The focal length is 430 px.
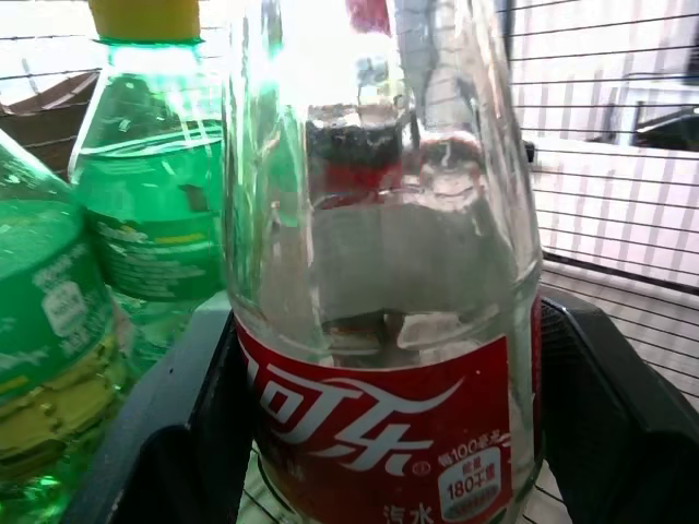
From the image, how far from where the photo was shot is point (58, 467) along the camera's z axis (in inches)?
4.81

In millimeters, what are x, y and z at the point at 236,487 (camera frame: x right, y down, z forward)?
(-19, 39, 74)

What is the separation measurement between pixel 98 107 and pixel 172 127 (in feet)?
0.067

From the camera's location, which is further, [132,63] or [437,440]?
[132,63]

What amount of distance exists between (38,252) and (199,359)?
0.214ft

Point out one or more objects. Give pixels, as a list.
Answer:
- bottle [383, 273]

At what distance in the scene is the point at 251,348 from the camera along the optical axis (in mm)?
66

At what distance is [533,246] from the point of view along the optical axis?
0.066 metres

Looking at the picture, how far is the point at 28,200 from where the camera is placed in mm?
104

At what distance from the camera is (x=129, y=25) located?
0.106m

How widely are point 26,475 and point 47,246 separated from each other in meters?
0.066

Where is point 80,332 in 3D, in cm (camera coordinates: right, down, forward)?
(-7.1, 1.9, 11.4)

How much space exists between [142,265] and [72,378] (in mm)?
35

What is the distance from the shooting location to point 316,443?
0.065 m

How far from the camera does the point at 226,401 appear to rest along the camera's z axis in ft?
0.218

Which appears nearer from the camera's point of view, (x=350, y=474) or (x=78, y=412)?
(x=350, y=474)

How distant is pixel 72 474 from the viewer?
0.410 feet
